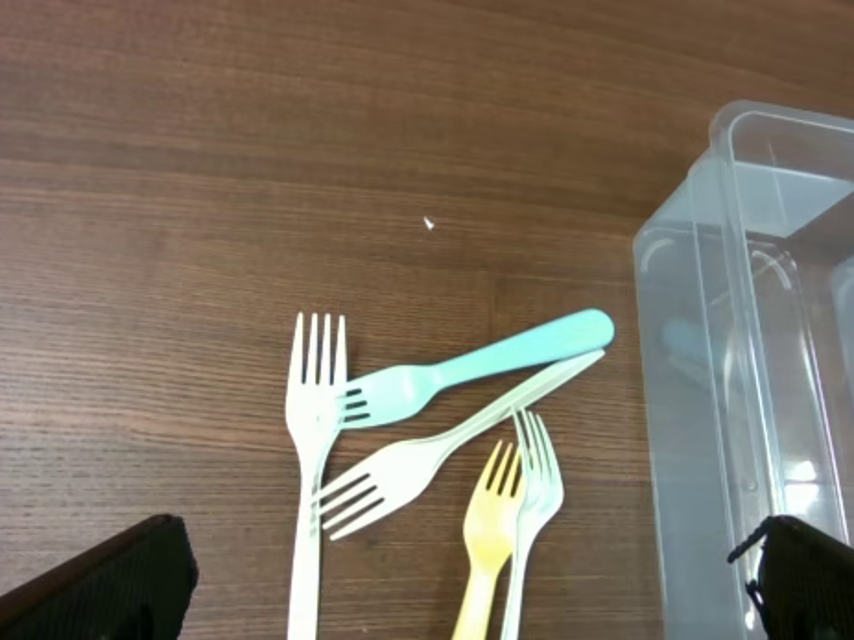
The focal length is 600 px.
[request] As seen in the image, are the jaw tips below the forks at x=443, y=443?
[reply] yes
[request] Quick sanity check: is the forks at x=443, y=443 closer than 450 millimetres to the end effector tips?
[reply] yes
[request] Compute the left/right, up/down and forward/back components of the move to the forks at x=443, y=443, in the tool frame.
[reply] left by 14 millimetres, down by 98 millimetres and forward by 159 millimetres
